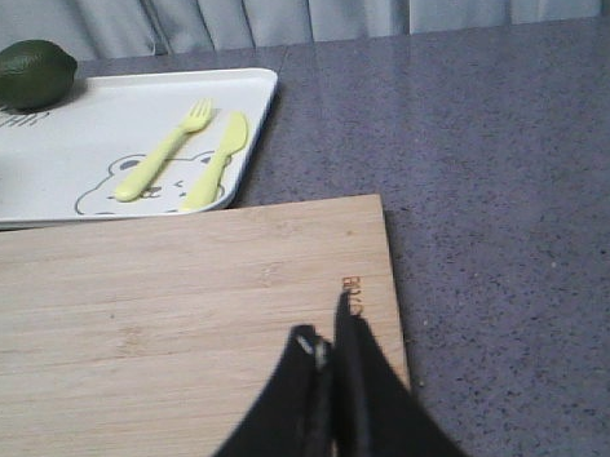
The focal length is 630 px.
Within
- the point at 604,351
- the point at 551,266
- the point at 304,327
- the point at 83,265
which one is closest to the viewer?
the point at 304,327

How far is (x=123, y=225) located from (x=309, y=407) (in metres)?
0.369

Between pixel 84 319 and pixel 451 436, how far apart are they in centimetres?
20.5

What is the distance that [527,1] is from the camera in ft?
2.271

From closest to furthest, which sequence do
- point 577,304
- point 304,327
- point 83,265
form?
1. point 304,327
2. point 577,304
3. point 83,265

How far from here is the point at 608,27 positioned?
663 millimetres

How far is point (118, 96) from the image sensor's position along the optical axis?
0.661 meters

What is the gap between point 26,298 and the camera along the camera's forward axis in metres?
0.382

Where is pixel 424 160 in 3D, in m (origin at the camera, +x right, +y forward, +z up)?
(0.092, 0.486, 0.052)

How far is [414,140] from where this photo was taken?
51.5 cm

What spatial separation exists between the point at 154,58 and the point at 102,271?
0.438 m

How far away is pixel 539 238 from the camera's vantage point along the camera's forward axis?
0.394 meters

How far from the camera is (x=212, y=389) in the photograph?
1.011 ft

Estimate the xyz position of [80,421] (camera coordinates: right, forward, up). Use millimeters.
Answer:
(-103, 303, -89)

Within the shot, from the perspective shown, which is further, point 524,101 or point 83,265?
point 524,101

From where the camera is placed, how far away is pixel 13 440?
0.985ft

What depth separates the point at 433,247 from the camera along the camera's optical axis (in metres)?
0.398

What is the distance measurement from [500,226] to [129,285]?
0.233m

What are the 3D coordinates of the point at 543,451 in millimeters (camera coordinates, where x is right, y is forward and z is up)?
(102, 278, -95)

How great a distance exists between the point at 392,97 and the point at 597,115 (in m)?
0.177

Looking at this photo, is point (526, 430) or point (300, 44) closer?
point (526, 430)

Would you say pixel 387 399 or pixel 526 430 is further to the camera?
pixel 526 430
